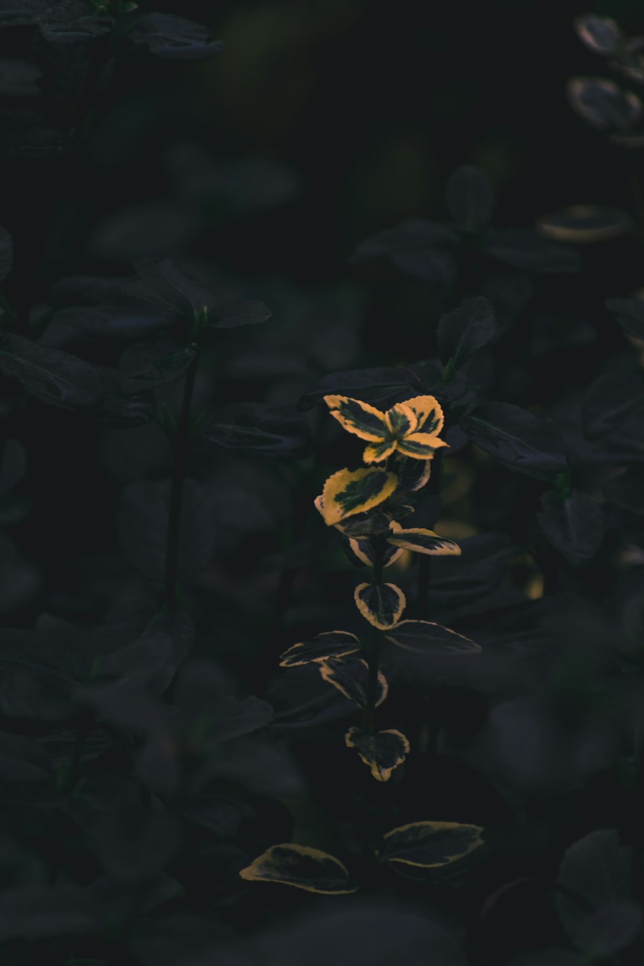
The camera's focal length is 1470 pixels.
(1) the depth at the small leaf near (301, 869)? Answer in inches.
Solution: 15in
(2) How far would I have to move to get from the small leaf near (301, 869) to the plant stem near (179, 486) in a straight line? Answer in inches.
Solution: 4in
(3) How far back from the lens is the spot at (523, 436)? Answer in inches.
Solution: 15in
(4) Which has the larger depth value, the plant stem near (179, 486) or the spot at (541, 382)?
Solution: the spot at (541, 382)
